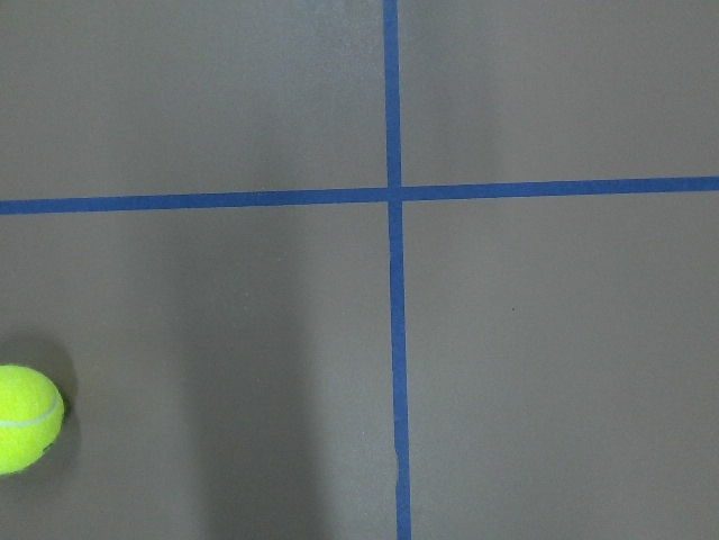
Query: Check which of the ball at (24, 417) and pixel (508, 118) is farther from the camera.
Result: pixel (508, 118)
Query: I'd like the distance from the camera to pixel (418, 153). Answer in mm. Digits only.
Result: 368
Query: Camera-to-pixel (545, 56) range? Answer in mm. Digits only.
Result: 366
